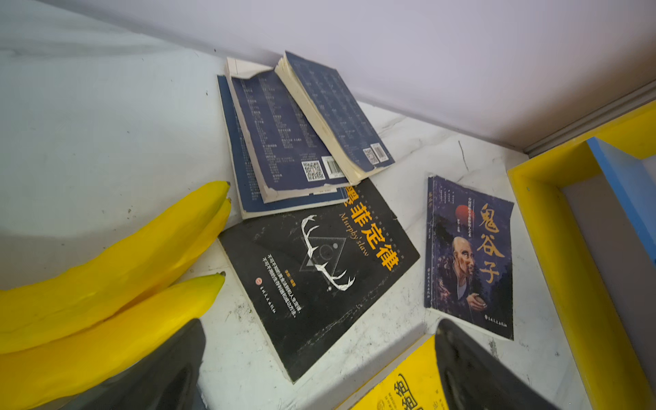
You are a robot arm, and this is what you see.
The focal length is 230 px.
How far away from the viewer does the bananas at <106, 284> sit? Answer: 14.2 cm
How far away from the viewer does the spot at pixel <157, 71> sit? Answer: 27.9 cm
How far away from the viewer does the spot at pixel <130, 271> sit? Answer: 14.8 cm
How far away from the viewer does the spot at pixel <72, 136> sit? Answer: 22.1 cm
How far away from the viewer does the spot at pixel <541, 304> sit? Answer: 41.1 cm
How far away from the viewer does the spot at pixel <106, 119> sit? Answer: 23.8 cm
